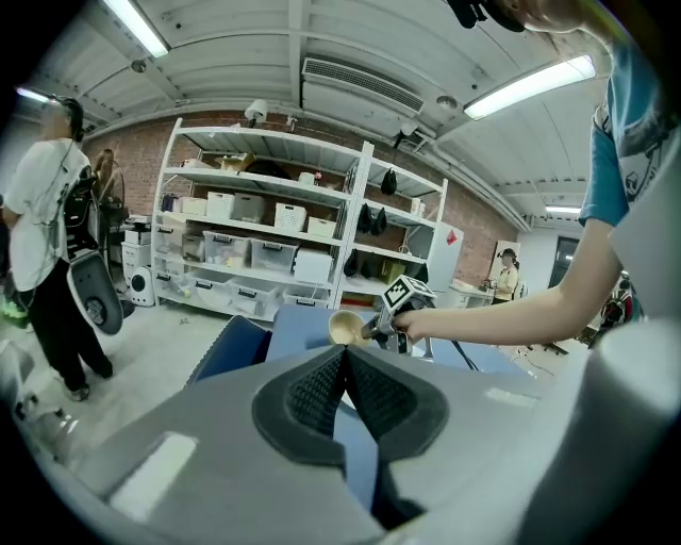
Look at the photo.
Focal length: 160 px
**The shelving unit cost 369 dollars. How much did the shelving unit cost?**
369 dollars

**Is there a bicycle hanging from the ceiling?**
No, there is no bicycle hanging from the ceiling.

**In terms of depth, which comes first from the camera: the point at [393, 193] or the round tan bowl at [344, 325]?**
round tan bowl at [344, 325]

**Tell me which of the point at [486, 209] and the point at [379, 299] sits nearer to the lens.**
point at [379, 299]

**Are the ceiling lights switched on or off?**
The ceiling lights are switched on.

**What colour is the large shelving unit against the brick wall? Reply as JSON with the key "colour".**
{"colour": "white"}

